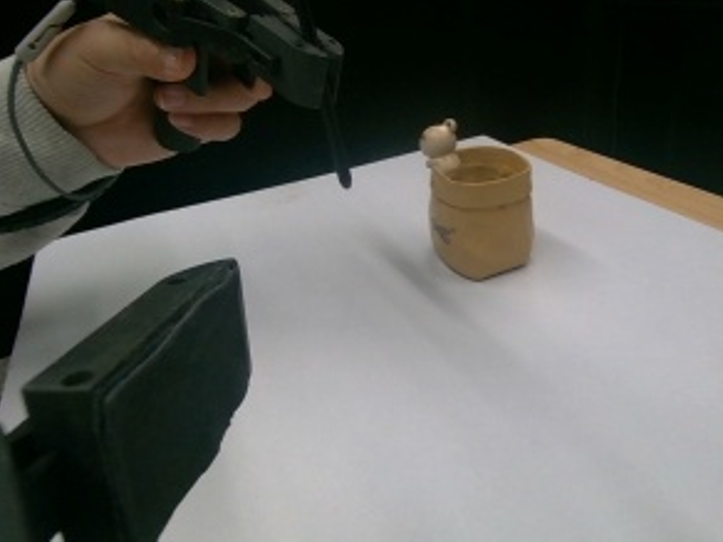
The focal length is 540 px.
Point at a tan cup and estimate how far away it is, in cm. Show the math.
Pixel: (481, 211)
Edge pixels: (432, 216), (531, 211)
Size in the image = √((531 − 432)² + (216 − 211)²) = 99 px
Real size ≈ 7.1 cm
Distance from the camera = focal length × real size / size in the image = 540 × 7.1 / 99 = 38.7 cm
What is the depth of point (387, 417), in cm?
28.1
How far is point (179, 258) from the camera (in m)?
0.451
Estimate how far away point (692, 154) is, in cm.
146.6
